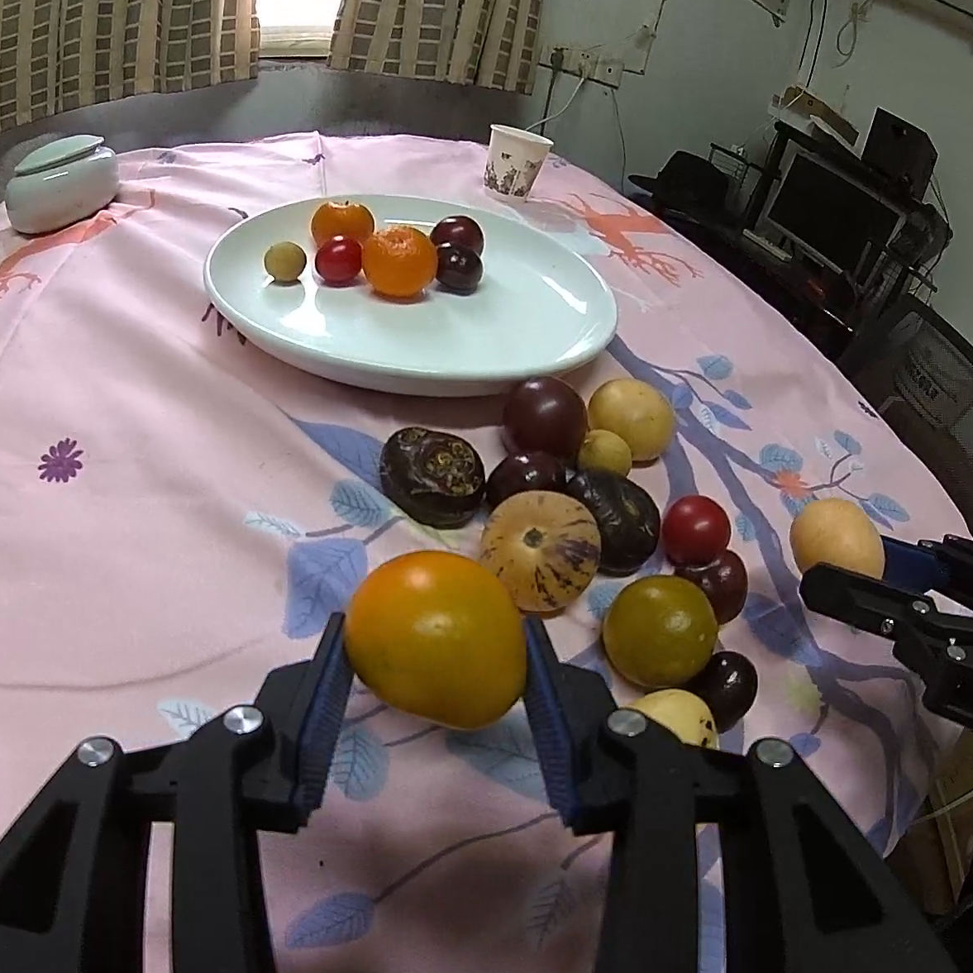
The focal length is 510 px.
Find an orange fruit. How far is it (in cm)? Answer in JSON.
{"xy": [436, 637], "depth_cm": 9.8}
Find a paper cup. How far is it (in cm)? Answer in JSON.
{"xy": [518, 164], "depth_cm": 45.9}
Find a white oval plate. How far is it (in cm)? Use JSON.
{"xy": [517, 319], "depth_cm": 30.5}
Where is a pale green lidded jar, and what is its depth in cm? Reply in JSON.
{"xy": [62, 183], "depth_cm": 33.2}
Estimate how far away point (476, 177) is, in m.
0.539
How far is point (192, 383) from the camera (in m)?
0.230
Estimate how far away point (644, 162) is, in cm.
116.3
